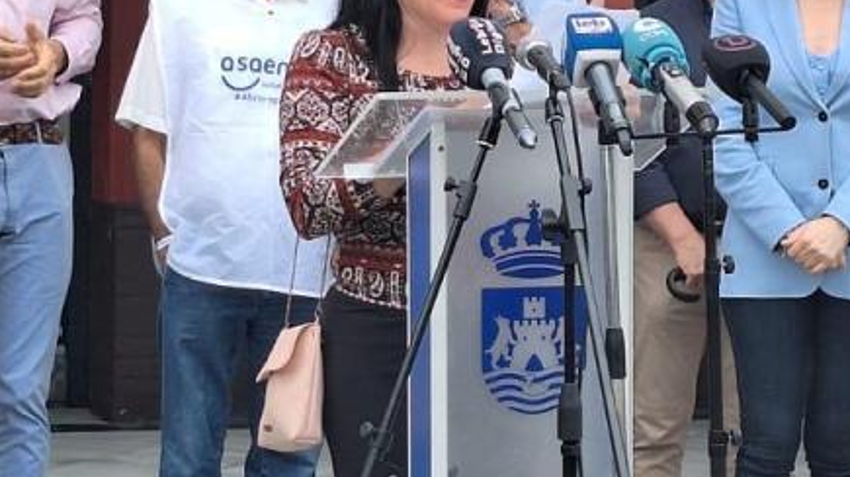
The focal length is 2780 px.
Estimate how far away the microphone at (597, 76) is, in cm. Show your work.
Edge pixels: (590, 8), (600, 144)
Actual size across the line of sight ~ 19.3 cm
Size in pixels = sqrt((600 - 590)**2 + (144 - 8)**2) = 136 px
Depth = focal length * actual size / size in pixels = 2780 * 19.3 / 136 = 394.5 cm
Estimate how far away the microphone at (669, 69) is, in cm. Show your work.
Edge pixels: (638, 17), (697, 133)
Actual size across the line of sight ~ 18.8 cm
Size in pixels = sqrt((697 - 638)**2 + (133 - 17)**2) = 130 px
Depth = focal length * actual size / size in pixels = 2780 * 18.8 / 130 = 402.0 cm
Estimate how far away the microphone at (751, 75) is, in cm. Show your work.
Edge pixels: (737, 34), (777, 129)
Actual size across the line of sight ~ 15.6 cm
Size in pixels = sqrt((777 - 737)**2 + (129 - 34)**2) = 103 px
Depth = focal length * actual size / size in pixels = 2780 * 15.6 / 103 = 421.0 cm
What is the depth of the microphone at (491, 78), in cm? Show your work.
Edge pixels: (457, 24), (536, 144)
Actual size across the line of sight ~ 20.8 cm
Size in pixels = sqrt((536 - 457)**2 + (144 - 24)**2) = 144 px
Depth = focal length * actual size / size in pixels = 2780 * 20.8 / 144 = 401.6 cm
